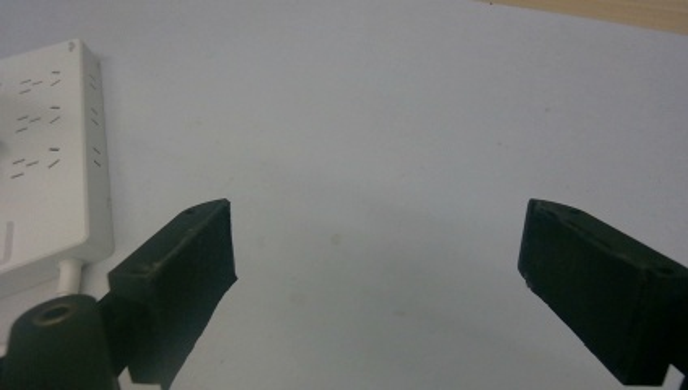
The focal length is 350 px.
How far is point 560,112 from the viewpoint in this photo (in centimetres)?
26.8

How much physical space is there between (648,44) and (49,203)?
0.476 m

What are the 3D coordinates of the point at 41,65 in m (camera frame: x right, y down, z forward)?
(-0.265, -0.113, 0.307)

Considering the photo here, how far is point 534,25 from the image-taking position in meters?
0.324

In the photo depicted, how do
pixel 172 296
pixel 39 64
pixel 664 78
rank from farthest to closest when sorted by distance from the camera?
1. pixel 39 64
2. pixel 664 78
3. pixel 172 296

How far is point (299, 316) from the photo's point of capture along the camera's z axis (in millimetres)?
203

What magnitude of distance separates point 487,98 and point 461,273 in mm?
150

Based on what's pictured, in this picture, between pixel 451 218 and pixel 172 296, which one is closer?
pixel 172 296

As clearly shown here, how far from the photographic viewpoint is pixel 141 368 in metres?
0.065

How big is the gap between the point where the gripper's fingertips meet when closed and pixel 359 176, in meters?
0.139

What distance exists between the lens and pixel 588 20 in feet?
1.059

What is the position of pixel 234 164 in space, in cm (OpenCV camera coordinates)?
(-8.1, -2.2, 26.3)

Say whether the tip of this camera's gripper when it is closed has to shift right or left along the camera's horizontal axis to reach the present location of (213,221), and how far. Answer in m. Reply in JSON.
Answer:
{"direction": "left", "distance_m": 0.040}

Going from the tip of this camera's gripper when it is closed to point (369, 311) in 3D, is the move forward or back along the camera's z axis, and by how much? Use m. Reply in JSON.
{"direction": "forward", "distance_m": 0.089}

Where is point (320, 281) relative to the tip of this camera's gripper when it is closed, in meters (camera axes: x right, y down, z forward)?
(-0.023, 0.046, 0.100)

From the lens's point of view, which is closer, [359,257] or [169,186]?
[359,257]

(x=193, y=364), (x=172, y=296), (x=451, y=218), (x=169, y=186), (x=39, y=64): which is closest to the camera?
(x=172, y=296)

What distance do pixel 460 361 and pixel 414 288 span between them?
1.74 inches

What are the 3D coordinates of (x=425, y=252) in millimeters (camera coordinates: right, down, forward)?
(51, 36, 218)

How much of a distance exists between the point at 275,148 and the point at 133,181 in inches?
4.23

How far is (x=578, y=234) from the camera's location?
7.7 cm

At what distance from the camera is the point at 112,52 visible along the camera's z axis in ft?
1.153

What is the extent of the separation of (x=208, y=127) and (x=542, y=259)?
0.864ft

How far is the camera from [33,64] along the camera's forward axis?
31.0cm

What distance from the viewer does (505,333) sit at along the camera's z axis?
19.1cm

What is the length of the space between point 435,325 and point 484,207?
84 mm

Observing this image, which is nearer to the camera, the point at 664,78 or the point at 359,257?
the point at 359,257
